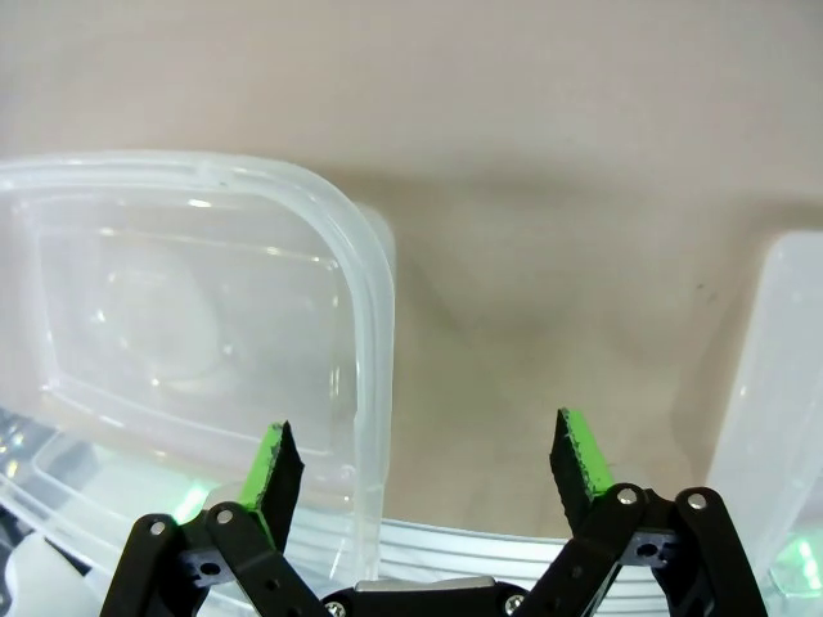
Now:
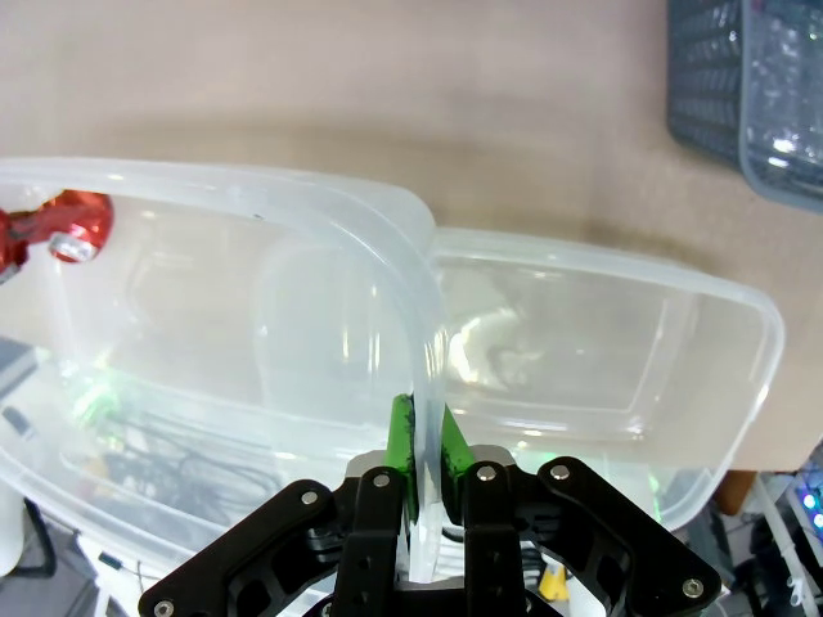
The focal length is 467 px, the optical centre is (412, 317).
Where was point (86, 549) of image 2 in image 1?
out of view
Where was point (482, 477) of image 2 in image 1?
on the gripper
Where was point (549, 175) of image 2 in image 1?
out of view
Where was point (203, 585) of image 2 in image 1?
on the gripper
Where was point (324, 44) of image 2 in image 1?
out of view
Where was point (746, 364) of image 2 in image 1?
out of view
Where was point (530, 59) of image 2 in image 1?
out of view
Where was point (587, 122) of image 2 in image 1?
out of view
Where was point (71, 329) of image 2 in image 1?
[177, 428]
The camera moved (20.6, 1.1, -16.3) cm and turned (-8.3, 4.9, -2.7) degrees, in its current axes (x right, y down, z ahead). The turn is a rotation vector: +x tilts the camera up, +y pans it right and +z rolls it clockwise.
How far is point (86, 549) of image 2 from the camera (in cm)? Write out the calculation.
Match in image 1: out of view, so can't triangulate
Depth ≈ 72.9 cm
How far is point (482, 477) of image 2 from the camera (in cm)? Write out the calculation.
Match in image 1: it moves with the camera, so can't triangulate
Depth ≈ 10.8 cm
